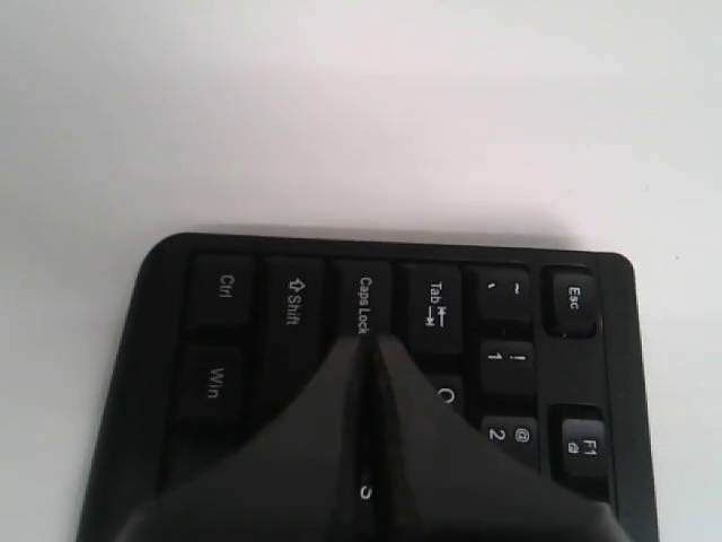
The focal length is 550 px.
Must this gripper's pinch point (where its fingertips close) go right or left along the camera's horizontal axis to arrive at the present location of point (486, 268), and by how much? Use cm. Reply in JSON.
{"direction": "right", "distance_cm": 3.4}

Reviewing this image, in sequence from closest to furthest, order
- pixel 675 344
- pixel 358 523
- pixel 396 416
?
pixel 396 416
pixel 358 523
pixel 675 344

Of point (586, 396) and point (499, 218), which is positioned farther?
point (499, 218)

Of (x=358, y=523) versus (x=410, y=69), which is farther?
(x=410, y=69)

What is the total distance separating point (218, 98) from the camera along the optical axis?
0.185m

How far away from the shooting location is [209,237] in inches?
6.20

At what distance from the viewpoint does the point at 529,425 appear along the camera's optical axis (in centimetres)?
14.2

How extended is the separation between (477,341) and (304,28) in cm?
12.2

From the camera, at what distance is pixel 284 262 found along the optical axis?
0.498 ft

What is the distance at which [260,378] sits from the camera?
14.3 cm

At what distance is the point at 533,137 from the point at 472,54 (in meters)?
0.037

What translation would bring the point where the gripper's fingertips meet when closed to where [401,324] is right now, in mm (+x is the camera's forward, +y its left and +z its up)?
(29, -9, 13)

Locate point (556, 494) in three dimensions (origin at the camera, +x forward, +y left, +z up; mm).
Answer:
(60, -21, -26)

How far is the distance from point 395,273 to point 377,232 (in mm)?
26

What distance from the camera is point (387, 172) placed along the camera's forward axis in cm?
18.3

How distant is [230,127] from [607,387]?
0.137 metres

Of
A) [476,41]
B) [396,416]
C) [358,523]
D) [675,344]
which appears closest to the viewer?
[396,416]

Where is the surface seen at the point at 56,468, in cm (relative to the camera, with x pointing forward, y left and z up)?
(15.1, 8.2, -5.9)

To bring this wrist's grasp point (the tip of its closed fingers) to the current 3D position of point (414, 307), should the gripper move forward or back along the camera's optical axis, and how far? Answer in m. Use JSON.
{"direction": "forward", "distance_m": 0.029}

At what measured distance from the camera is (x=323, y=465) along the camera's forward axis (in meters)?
0.066

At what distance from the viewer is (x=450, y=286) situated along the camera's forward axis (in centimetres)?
15.2

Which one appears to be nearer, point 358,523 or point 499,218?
point 358,523

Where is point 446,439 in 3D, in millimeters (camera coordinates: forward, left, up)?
(74, -11, -25)

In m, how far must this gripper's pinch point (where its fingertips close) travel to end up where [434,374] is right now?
0.030

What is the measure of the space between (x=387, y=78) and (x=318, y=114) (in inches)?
1.09

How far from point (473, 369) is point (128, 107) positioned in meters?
0.135

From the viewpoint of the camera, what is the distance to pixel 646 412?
148mm
